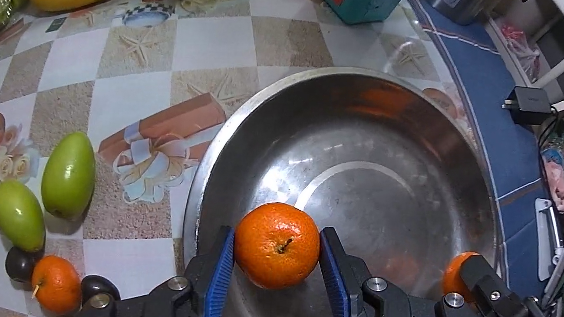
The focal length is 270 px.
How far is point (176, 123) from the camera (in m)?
0.174
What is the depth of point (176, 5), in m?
0.208
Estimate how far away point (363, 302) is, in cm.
6.8
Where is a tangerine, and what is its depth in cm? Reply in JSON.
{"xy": [277, 238], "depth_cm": 10.0}
